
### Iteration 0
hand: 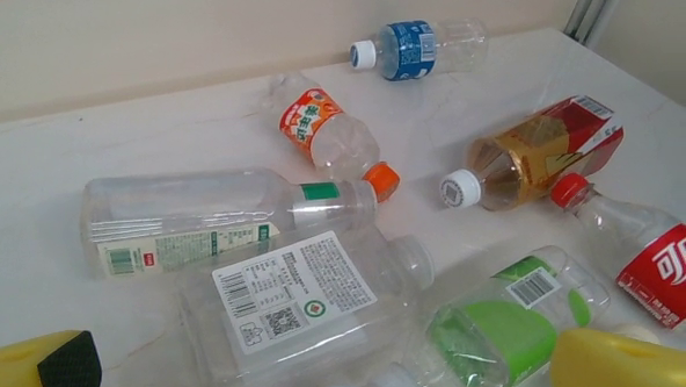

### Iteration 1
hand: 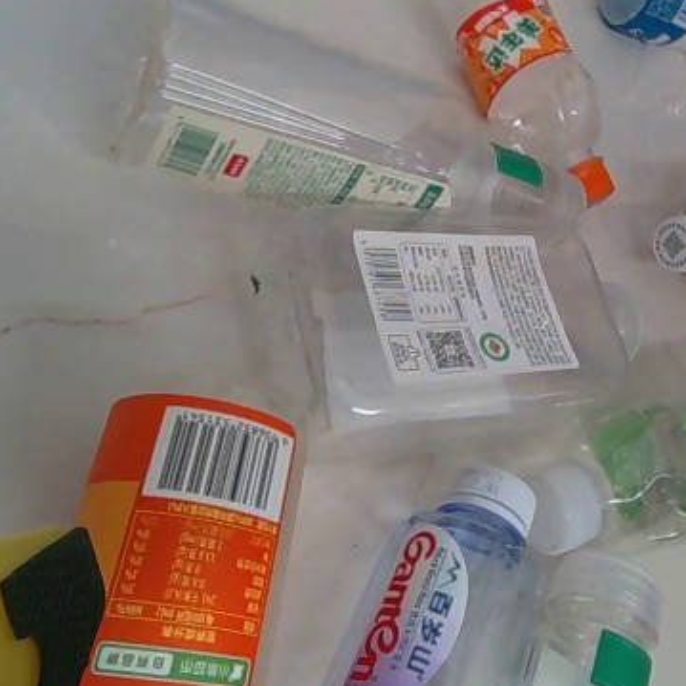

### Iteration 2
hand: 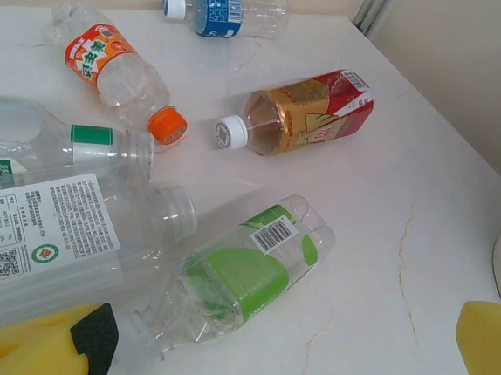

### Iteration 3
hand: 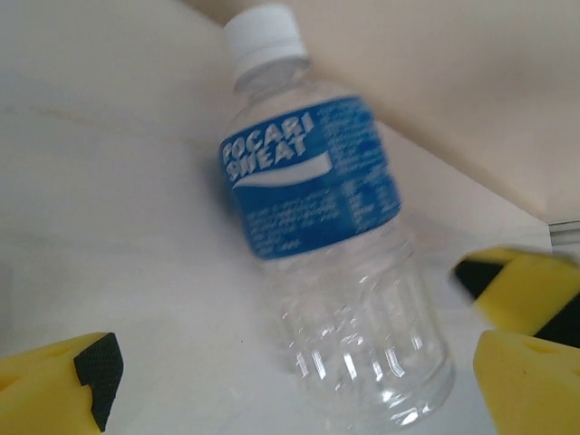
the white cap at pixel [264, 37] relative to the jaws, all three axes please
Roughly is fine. left by 1 centimetre, up by 7 centimetres, forward by 7 centimetres
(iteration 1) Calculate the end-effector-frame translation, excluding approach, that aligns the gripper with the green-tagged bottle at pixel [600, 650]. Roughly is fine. right by 4 centimetres, down by 14 centimetres
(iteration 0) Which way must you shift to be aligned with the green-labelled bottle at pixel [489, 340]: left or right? right
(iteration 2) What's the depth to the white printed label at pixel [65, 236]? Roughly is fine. 20 centimetres
